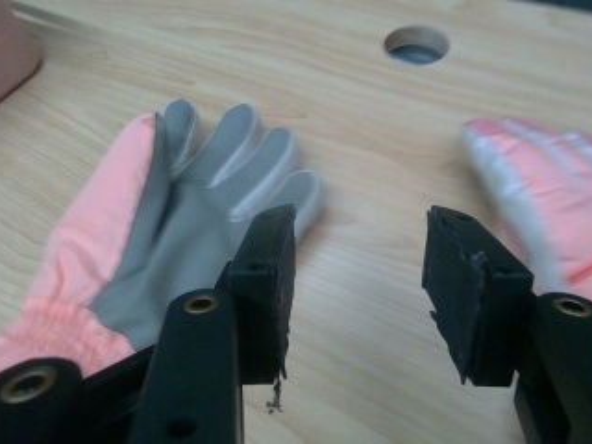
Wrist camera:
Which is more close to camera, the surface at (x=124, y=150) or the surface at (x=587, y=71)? Looks like the surface at (x=124, y=150).
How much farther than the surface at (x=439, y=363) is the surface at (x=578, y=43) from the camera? The gap is 10.0 centimetres.
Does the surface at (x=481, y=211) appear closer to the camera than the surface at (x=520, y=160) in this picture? nope
